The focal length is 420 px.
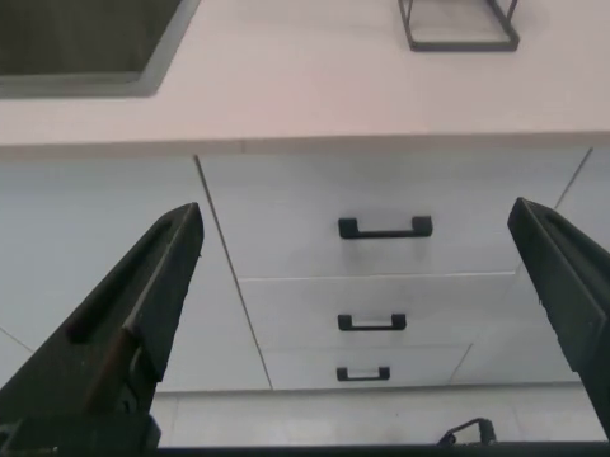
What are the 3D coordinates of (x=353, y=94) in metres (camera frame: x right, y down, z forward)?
(0.048, -0.130, 0.401)

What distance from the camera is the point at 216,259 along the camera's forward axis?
0.53 meters

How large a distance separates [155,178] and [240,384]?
1.975ft

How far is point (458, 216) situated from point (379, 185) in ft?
0.36

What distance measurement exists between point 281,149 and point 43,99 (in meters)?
0.24

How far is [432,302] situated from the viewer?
0.62m

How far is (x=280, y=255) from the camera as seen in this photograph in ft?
1.71

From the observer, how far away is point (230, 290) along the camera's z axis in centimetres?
58.7

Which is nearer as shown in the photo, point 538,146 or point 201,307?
point 538,146

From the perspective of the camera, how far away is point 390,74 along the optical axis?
42.5cm

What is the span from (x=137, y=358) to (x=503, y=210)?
0.46 meters

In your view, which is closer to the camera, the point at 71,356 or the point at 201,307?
the point at 71,356

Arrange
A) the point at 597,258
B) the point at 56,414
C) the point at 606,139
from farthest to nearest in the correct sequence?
1. the point at 606,139
2. the point at 597,258
3. the point at 56,414

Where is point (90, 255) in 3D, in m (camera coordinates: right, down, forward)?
(-0.261, 0.034, 0.517)

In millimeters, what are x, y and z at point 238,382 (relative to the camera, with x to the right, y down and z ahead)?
(-140, 327, 874)

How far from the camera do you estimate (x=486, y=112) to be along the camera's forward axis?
0.38 meters

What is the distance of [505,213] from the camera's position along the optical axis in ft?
1.53

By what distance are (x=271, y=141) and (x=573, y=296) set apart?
30.6 centimetres

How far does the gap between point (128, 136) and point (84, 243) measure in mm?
193

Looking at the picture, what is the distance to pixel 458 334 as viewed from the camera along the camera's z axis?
69.8cm

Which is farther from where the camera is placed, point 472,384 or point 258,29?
point 472,384

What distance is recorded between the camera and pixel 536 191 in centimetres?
43.5

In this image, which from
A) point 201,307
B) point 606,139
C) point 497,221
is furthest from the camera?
point 201,307
